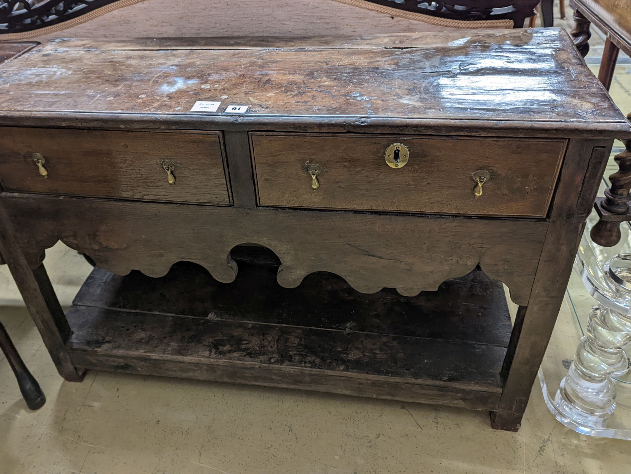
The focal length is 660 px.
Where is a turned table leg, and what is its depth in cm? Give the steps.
Pixel: (581, 32)
Edge pixels: (578, 10), (583, 55)
Size in pixels = √((583 − 578)² + (55 − 10)²) = 45 px
Physical size ≈ 11.9 cm
Distance = focal length × physical size ÷ size in pixels = 660 × 11.9 ÷ 45 = 174.5 cm
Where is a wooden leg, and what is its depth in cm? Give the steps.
Pixel: (548, 284)
Edge pixels: (503, 427), (591, 144)
Size in pixels = √((591 − 503)² + (427 − 144)²) = 296 px
Physical size ≈ 57.1 cm
Distance = focal length × physical size ÷ size in pixels = 660 × 57.1 ÷ 296 = 127.3 cm
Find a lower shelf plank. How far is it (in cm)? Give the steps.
Pixel: (288, 342)
Edge pixels: (67, 317), (502, 349)
Size in pixels = √((502 − 67)² + (349 − 317)²) = 436 px
Physical size ≈ 106.4 cm
Distance = focal length × physical size ÷ size in pixels = 660 × 106.4 ÷ 436 = 161.1 cm
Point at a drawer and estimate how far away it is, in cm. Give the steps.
Pixel: (413, 179)
Edge pixels: (255, 169), (554, 177)
Size in pixels = √((554 − 255)² + (177 − 169)²) = 299 px
Physical size ≈ 53.8 cm
Distance = focal length × physical size ÷ size in pixels = 660 × 53.8 ÷ 299 = 118.8 cm
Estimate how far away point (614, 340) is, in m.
1.445
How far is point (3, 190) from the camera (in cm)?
139.4
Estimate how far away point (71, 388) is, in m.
1.711
